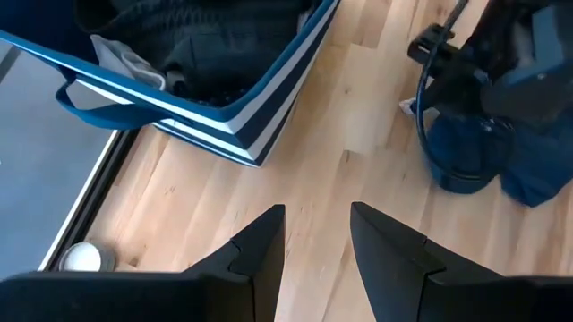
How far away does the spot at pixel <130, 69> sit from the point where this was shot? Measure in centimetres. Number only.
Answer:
32.4
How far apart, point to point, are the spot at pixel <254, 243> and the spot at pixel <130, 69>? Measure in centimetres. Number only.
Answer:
33.0
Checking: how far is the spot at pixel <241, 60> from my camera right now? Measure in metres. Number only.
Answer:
0.274
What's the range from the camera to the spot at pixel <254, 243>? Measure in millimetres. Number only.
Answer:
71
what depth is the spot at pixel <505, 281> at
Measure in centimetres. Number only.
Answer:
3.8
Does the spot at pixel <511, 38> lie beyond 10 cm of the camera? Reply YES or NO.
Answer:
YES.
